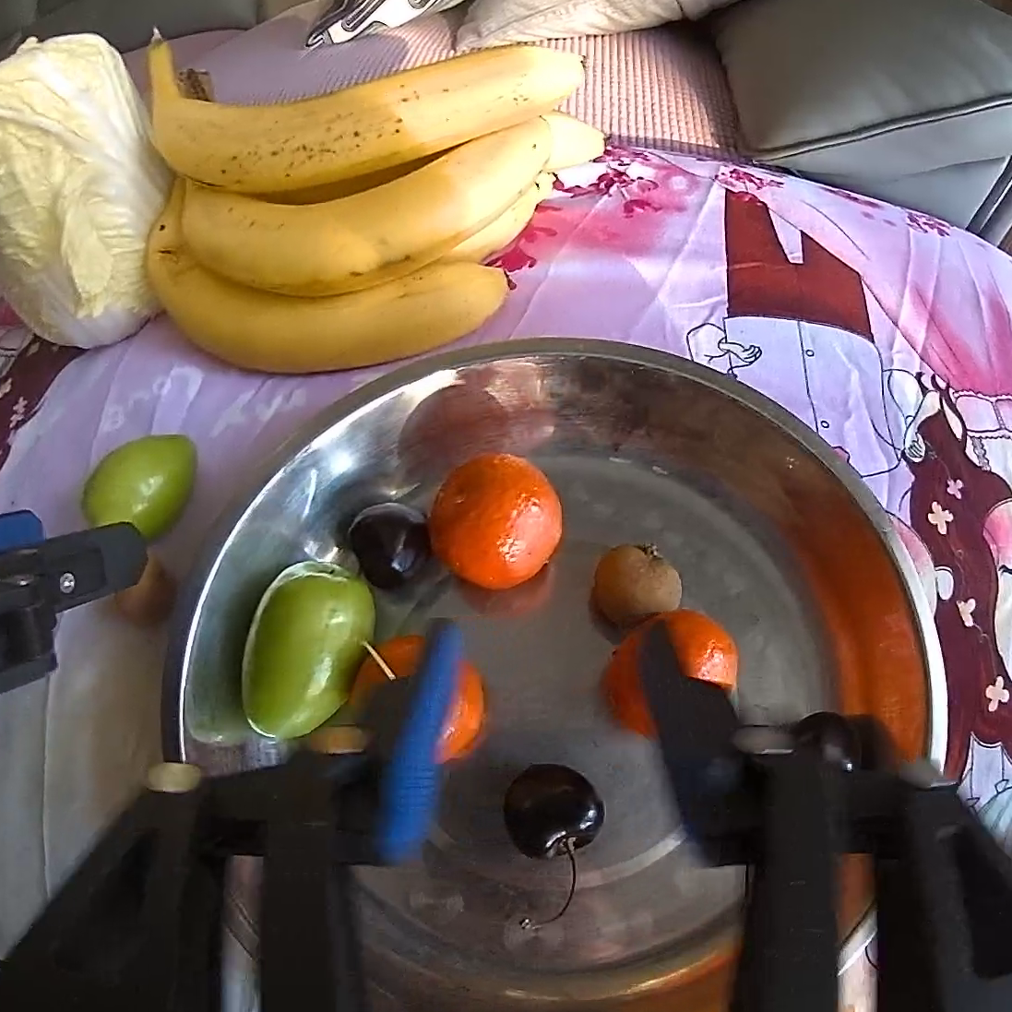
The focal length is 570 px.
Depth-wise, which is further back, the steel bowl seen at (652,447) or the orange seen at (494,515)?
the steel bowl
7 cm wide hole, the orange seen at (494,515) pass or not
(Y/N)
Y.
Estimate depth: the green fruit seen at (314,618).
Maybe 0.142 m.
